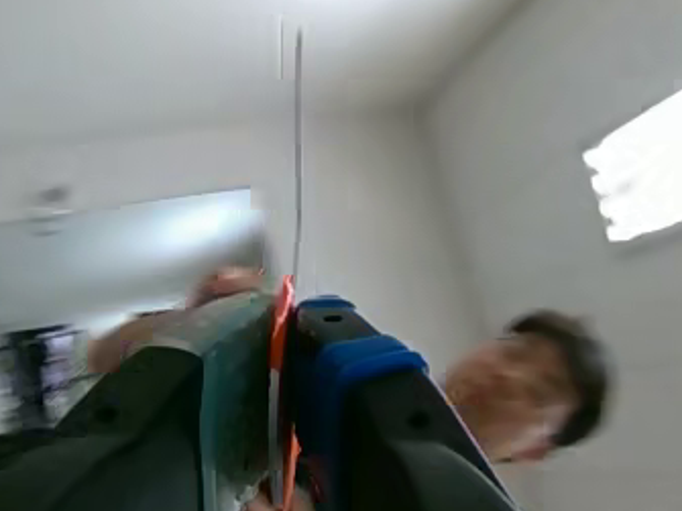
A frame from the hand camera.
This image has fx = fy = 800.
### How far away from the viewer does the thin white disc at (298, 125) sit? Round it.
257 cm.

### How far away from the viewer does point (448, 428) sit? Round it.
9 cm.

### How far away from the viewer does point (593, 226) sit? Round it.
205 cm.

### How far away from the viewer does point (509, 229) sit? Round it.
239 cm.

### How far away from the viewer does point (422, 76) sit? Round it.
251 cm.

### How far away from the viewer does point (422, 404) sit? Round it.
9 cm.

